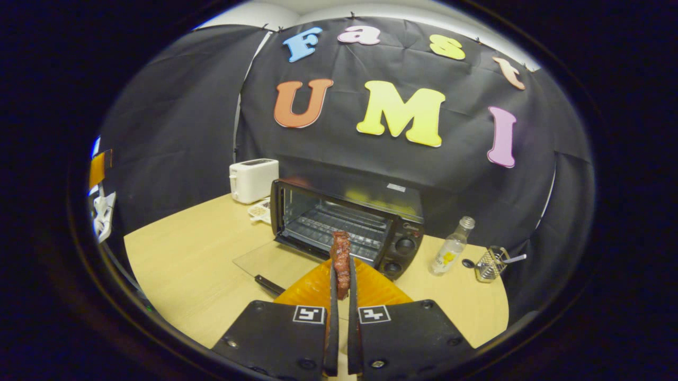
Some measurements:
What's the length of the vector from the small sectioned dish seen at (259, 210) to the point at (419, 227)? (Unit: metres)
0.536
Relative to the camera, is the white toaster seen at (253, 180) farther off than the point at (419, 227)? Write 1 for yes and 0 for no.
1
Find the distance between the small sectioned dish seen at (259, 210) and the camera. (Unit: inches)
22.9
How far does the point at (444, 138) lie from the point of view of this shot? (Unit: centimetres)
54.2
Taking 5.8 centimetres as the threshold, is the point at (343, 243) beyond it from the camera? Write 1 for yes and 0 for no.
1
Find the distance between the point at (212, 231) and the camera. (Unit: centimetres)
43.1
